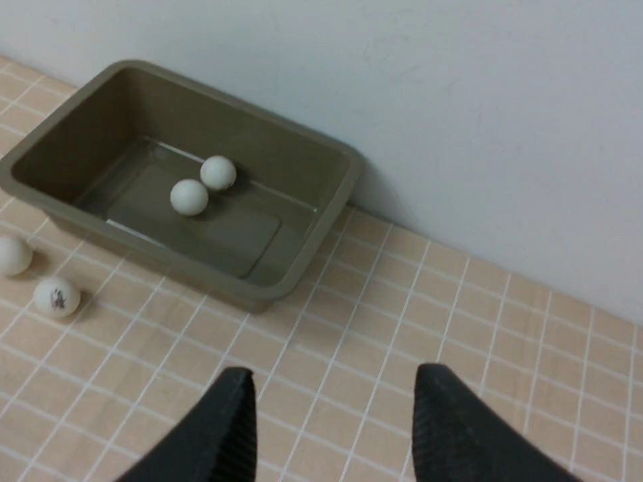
depth to the spot at x=222, y=154:
71.5 centimeters
box (x, y):
x=269, y=291
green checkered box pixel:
Not in view
